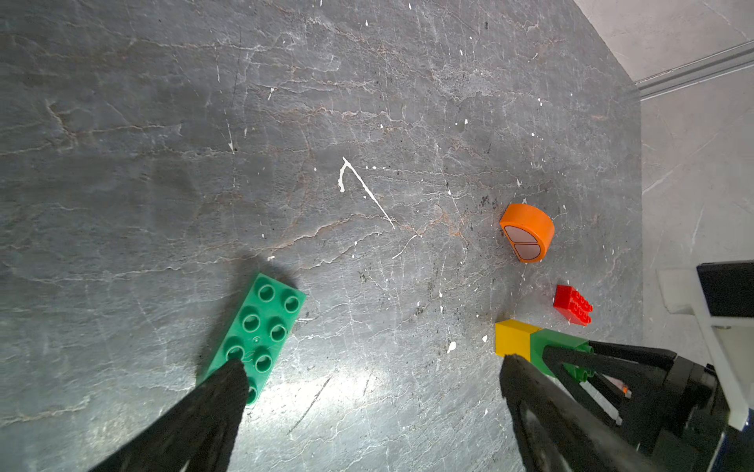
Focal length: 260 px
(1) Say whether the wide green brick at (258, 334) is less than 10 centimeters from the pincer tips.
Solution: yes
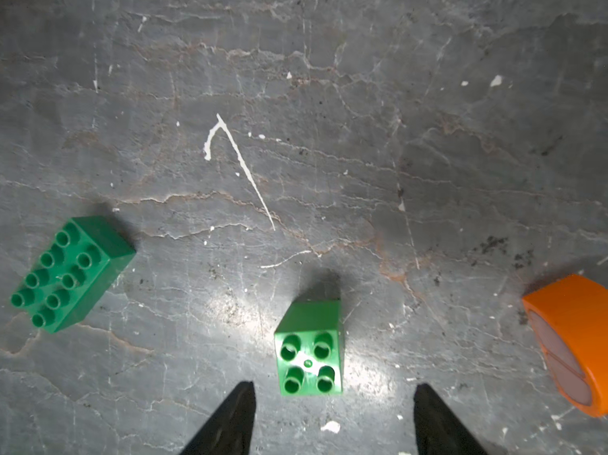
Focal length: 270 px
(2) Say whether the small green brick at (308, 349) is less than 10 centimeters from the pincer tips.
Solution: yes
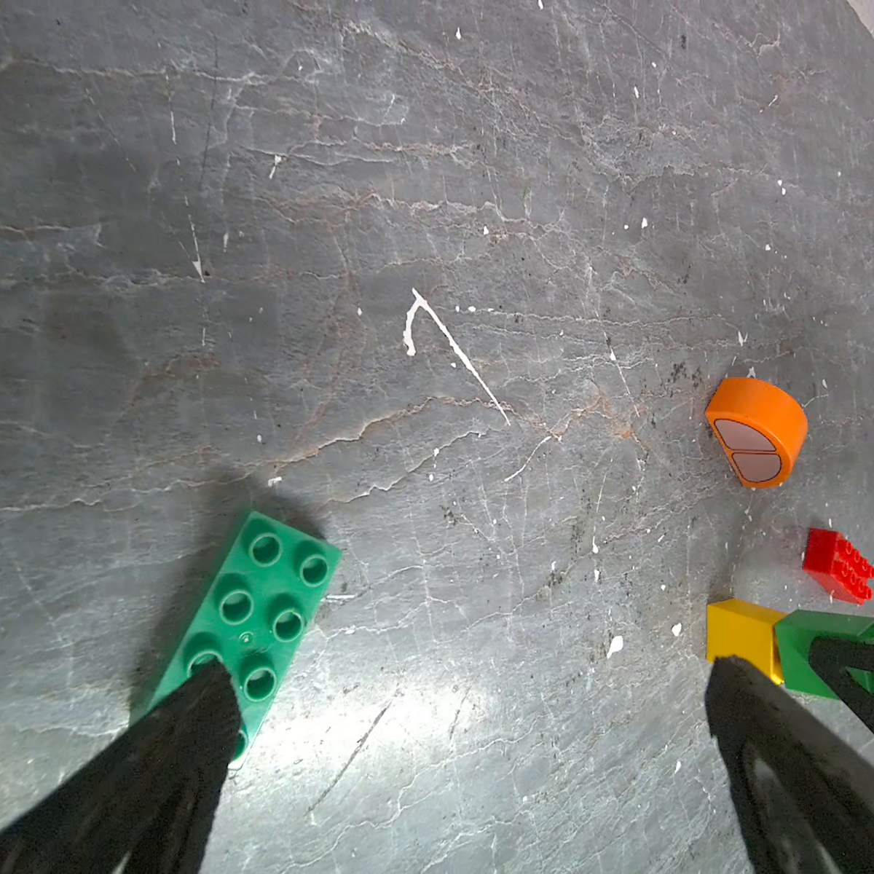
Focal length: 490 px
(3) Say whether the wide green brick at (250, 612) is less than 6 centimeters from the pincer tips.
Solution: no
